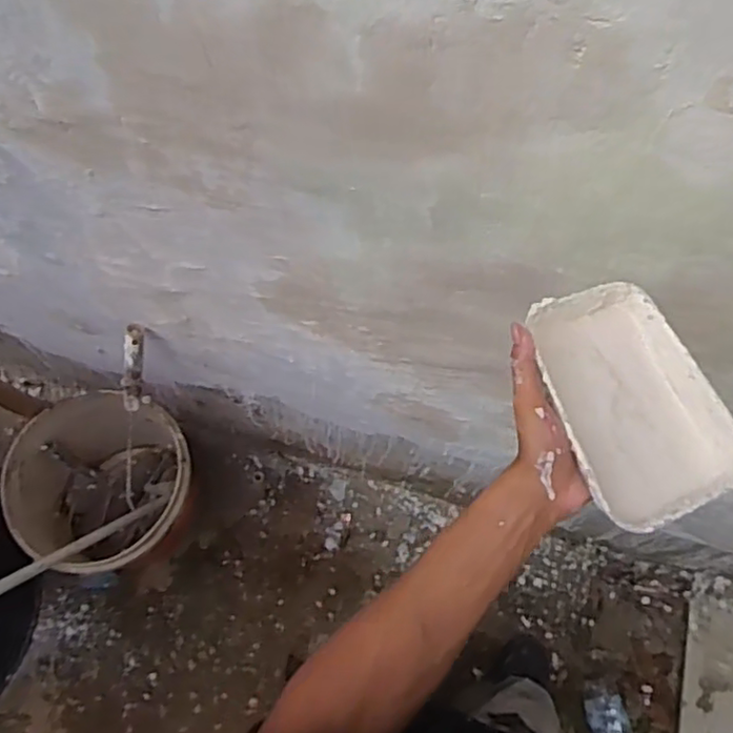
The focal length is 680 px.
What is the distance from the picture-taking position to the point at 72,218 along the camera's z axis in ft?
2.920

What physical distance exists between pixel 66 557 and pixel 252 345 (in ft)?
1.687

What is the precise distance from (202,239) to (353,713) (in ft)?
1.868

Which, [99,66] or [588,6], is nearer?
[588,6]

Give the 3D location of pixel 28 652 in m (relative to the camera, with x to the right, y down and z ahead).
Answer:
(-0.735, 0.620, 1.505)

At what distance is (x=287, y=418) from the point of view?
1405 mm

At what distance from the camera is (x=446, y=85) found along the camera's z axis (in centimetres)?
49.7

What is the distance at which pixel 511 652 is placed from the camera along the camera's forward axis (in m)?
1.578

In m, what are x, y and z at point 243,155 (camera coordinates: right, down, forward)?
(-0.118, -0.204, 0.640)

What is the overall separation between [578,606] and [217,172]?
136.6 cm

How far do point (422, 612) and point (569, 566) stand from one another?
129.1 cm

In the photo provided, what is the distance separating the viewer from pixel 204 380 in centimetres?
131.0

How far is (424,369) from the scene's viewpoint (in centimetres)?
100.5

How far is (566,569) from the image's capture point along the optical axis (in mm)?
1637

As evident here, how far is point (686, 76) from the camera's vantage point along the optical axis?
1.436 ft

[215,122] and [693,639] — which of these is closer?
[215,122]

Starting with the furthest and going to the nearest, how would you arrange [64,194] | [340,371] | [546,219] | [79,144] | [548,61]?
[340,371]
[64,194]
[79,144]
[546,219]
[548,61]

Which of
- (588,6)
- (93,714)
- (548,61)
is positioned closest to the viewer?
(588,6)

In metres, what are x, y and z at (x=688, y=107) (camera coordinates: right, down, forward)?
(0.223, -0.179, 0.460)

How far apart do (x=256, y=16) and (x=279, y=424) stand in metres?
1.044

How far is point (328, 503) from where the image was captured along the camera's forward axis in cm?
165.4

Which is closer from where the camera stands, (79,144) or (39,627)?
(79,144)

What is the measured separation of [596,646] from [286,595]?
72.4 cm
